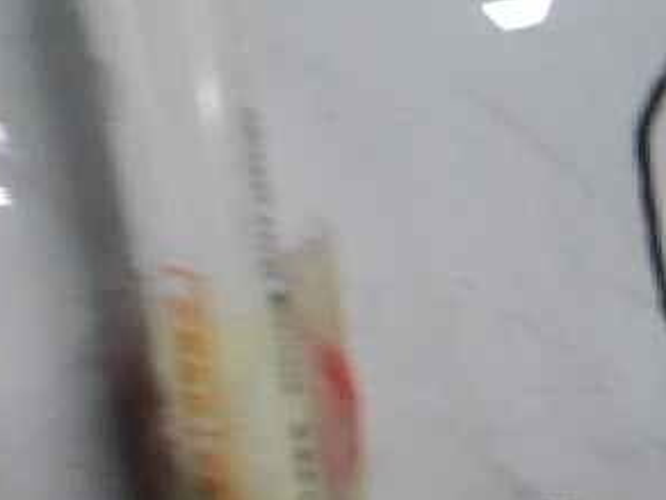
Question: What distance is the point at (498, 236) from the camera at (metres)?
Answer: Somewhere near 0.190 metres.

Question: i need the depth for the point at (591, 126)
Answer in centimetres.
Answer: That's 19.8 centimetres.

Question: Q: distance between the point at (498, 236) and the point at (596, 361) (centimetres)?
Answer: 3.0 centimetres

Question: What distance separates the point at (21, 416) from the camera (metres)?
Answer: Looks like 0.146 metres.

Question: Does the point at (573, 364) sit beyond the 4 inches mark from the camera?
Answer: yes

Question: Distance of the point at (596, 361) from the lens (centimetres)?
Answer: Maybe 20.0 centimetres.

